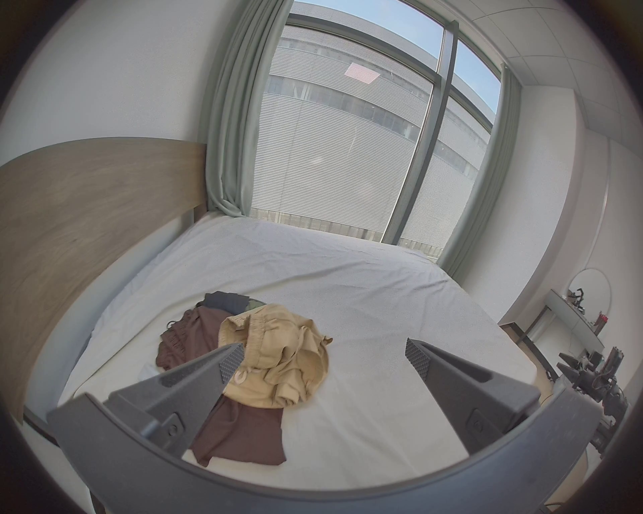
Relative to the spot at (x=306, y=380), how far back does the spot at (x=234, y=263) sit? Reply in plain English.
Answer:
The depth of the spot at (x=234, y=263) exceeds that of the spot at (x=306, y=380) by 33.6 cm.
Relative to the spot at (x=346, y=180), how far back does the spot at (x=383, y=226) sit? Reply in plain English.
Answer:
The depth of the spot at (x=383, y=226) exceeds that of the spot at (x=346, y=180) by 26.9 cm.
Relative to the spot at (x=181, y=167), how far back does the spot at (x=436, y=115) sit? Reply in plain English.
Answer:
The depth of the spot at (x=436, y=115) exceeds that of the spot at (x=181, y=167) by 34.7 cm.
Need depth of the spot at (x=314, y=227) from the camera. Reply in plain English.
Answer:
The spot at (x=314, y=227) has a depth from the camera of 149.6 cm.
